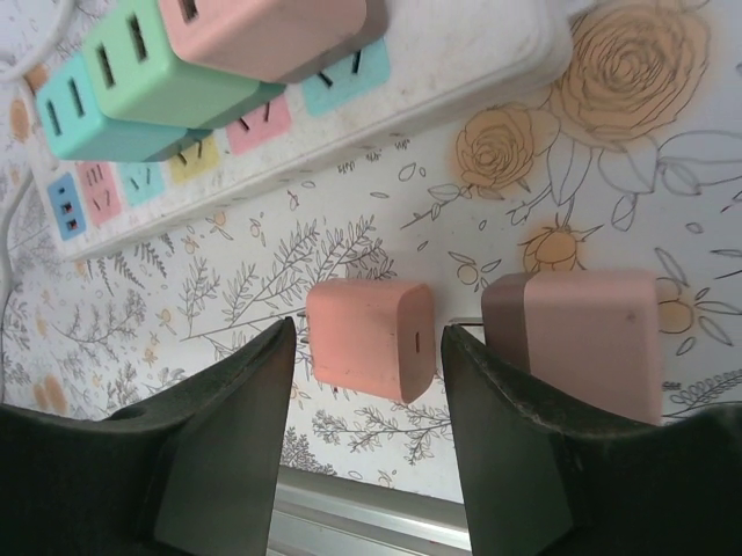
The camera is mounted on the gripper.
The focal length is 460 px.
### Give the lateral move that would center the gripper on the plug located at (x=279, y=41).
Left: 2.2 cm

### The teal socket located at (x=81, y=133) vs. the pink socket located at (x=372, y=329) — which is nearer the gripper?
The pink socket

### how far do the fingers have to go forward to get to the power strip
~4.2 cm

### Please check if the fingers are aligned to the power strip within 4 cm.
Nope

